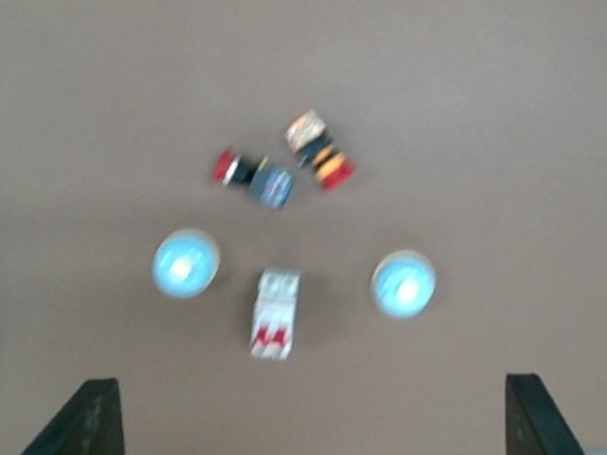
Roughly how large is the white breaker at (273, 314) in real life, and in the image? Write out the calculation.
True size ≈ 8.4 cm
Endpoints: (269, 357), (279, 270)
Size in the image = √((279 − 269)² + (357 − 270)²) = 88 px
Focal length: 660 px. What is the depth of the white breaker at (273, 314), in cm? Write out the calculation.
Distance from the camera = focal length × true size / size in the image = 660 × 8.4 / 88 = 63.0 cm
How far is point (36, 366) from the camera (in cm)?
68.4
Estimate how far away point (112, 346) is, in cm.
68.6
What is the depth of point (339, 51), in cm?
68.8
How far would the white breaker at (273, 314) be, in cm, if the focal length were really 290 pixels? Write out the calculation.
Distance from the camera = focal length × true size / size in the image = 290 × 8.4 / 88 = 27.7 cm
